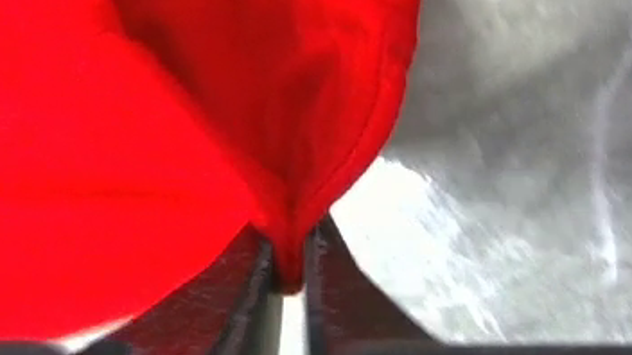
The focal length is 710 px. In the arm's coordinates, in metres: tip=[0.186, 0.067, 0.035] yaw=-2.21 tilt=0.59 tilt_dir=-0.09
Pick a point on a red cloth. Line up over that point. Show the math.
Red cloth: pixel (67, 31)
Going straight down, the gripper lands at: (312, 201)
Offset right in the image ≈ -0.067 m
Offset up in the image ≈ 0.031 m
Image right, in the arm's axes = (cos(yaw), sin(yaw)) = (cos(-2.21), sin(-2.21)) = (-0.597, -0.803)
Image up, in the arm's axes = (-sin(yaw), cos(yaw)) = (0.803, -0.597)
Move = offset right · image right + offset up · image up = -0.067 · (-0.597, -0.803) + 0.031 · (0.803, -0.597) = (0.065, 0.035) m
Target = tip + move = (0.186, 0.067) + (0.065, 0.035) = (0.251, 0.102) m
Distance to move = √(0.065² + 0.035²) = 0.074 m
Already lined up (within 0.02 m)? 0.074 ≥ 0.02, so no
